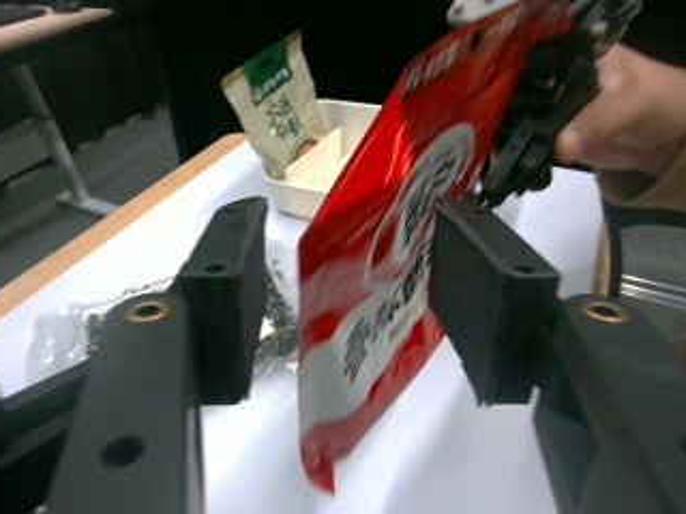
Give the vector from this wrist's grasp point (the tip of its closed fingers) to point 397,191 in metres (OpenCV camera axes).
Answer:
(0.022, -0.021, 0.076)

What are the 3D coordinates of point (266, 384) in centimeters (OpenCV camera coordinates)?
(-6.1, 10.2, 36.9)

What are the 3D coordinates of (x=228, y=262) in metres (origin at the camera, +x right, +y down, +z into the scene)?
(-0.021, 0.001, 0.082)

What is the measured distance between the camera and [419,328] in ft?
0.87

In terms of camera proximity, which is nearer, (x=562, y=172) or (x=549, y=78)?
(x=549, y=78)

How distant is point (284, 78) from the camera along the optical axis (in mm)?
528

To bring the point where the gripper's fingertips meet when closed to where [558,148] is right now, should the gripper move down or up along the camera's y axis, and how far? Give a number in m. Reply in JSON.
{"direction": "up", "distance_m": 0.053}

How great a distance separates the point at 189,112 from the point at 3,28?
1.837ft

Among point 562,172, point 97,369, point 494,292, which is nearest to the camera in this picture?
point 97,369

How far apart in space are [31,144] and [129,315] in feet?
6.61

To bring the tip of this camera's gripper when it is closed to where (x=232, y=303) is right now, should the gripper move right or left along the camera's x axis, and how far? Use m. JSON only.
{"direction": "left", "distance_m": 0.019}

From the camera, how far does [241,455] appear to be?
0.32 m

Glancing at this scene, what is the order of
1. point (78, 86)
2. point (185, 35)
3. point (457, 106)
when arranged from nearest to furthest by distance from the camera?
point (457, 106) < point (185, 35) < point (78, 86)

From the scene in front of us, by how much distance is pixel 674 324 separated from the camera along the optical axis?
1.32 meters

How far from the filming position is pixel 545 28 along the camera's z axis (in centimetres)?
22.4

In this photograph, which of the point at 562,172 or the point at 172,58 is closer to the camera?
the point at 562,172

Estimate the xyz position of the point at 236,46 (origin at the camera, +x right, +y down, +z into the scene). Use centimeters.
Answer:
(-31.9, -63.2, 137.5)

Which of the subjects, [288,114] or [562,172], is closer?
[288,114]

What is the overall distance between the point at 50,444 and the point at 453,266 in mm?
80

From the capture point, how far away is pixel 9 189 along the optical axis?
80.68 inches

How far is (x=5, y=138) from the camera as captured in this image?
1596 millimetres

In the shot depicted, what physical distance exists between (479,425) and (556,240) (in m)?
0.25

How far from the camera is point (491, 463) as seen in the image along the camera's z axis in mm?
313

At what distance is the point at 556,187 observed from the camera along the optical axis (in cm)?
58.0

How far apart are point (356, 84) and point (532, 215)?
813mm

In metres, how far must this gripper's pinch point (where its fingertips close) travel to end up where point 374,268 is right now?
0.09

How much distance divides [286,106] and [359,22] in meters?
0.72
